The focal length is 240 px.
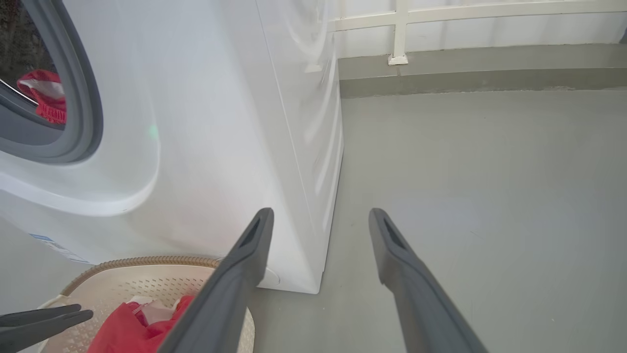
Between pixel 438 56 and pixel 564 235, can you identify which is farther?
pixel 438 56

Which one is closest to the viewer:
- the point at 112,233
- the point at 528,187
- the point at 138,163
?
the point at 138,163

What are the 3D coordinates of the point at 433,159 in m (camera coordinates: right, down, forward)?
(0.300, -0.046, 0.598)

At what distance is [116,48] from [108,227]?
11.26 inches

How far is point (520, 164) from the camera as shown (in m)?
0.541

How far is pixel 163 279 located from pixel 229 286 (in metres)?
0.387

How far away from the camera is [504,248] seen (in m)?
0.411

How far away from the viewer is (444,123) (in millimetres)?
694

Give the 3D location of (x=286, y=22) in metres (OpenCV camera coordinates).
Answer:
(-0.024, -0.137, 0.208)

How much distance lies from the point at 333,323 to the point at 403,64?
2.789ft

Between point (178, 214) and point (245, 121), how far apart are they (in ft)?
0.574

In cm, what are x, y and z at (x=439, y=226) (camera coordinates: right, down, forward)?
(24.4, 9.3, 46.2)

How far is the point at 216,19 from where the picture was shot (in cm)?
12.4

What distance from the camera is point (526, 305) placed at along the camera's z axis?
1.119 ft

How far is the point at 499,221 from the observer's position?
1.475 ft

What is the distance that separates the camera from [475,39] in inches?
34.39

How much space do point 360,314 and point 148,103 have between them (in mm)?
384

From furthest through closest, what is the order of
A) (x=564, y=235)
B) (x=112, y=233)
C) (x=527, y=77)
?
(x=527, y=77) > (x=564, y=235) > (x=112, y=233)

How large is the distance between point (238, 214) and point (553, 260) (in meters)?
0.502

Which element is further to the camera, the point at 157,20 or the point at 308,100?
the point at 308,100

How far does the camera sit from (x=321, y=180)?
376 mm

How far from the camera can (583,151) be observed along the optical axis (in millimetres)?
541

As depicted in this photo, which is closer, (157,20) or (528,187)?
(157,20)
